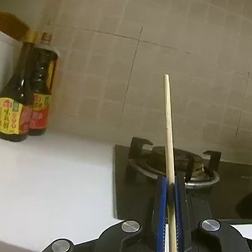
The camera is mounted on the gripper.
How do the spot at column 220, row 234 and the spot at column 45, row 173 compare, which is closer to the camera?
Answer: spot at column 220, row 234
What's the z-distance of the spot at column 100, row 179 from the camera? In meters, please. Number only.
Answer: 0.399
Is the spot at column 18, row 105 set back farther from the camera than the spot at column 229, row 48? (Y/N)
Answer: N
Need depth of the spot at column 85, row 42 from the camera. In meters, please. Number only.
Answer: 0.728
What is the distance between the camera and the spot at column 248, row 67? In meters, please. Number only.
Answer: 0.768
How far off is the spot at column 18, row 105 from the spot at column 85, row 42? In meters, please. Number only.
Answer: 0.354
